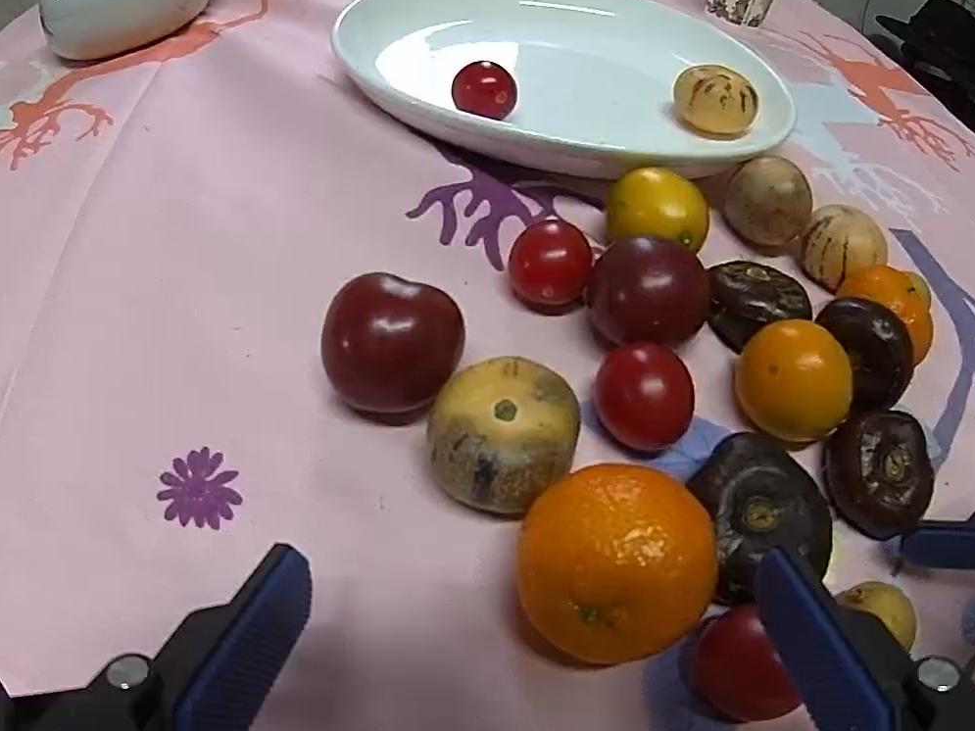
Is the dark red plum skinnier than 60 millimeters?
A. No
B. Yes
B
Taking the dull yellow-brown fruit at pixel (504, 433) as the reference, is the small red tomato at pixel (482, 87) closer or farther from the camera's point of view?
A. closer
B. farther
B
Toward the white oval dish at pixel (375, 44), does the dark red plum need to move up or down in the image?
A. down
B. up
B
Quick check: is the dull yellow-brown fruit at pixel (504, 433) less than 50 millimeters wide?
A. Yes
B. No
A
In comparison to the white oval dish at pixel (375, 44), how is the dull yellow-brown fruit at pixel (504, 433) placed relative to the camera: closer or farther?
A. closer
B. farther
A
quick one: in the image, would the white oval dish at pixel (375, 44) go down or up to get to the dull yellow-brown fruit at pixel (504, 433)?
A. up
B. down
B
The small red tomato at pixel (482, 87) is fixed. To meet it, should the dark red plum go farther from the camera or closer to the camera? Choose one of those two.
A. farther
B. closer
A
